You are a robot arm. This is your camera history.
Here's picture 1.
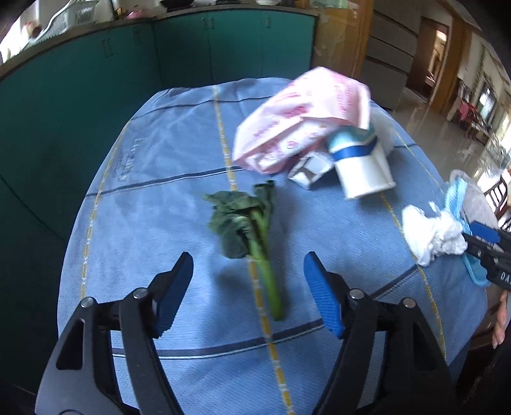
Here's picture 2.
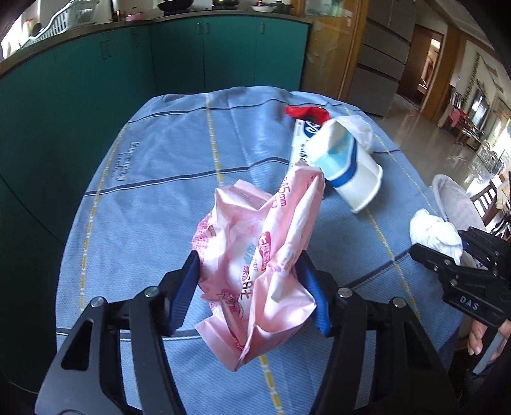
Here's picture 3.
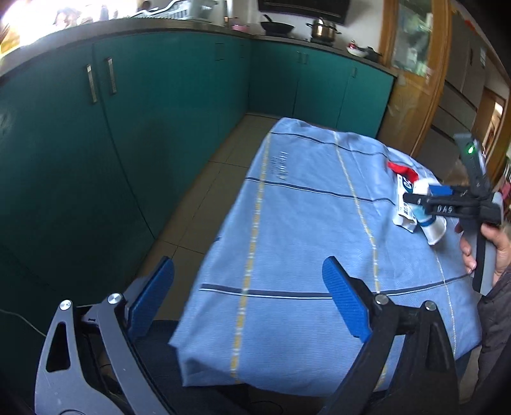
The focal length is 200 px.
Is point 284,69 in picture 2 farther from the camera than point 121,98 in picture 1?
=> yes
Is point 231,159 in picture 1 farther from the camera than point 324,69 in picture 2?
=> no
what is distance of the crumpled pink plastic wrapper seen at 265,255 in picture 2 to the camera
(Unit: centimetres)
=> 9.9
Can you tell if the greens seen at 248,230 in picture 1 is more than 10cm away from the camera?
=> yes
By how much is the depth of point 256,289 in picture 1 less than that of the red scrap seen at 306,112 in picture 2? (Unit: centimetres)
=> 14.5
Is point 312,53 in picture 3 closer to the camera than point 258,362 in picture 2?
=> no
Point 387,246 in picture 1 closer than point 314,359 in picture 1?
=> no
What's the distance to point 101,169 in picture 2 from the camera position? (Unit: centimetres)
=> 21.7
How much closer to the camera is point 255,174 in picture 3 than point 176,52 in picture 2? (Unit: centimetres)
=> 83.5
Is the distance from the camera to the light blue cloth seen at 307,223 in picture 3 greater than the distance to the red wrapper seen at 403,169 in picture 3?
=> no
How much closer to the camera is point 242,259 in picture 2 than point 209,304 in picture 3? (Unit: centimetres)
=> 6.1
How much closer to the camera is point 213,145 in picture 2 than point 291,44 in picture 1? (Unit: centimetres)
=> 92.4
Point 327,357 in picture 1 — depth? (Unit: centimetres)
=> 10.2
